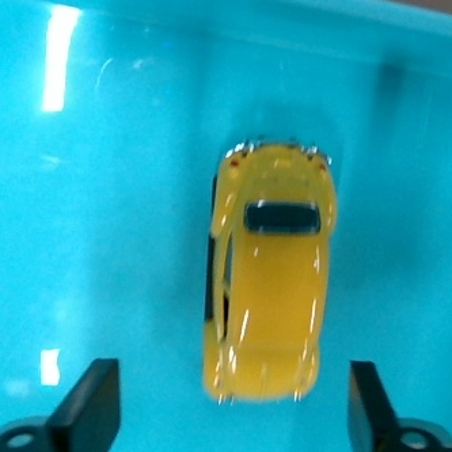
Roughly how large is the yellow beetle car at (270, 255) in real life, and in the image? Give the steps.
Actual span ≈ 9.1 cm
Edge pixels: (259, 400), (279, 142)
Apparent span = √((279 − 259)² + (400 − 142)²) = 259 px
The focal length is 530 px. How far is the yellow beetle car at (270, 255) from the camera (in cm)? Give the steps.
Depth = focal length × actual span / apparent span = 530 × 9.1 / 259 = 18.6 cm
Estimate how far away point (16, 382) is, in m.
0.210
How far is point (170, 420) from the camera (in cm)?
22.7
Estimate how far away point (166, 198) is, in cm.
19.8
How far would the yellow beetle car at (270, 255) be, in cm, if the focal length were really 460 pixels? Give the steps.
Depth = focal length × actual span / apparent span = 460 × 9.1 / 259 = 16.2 cm
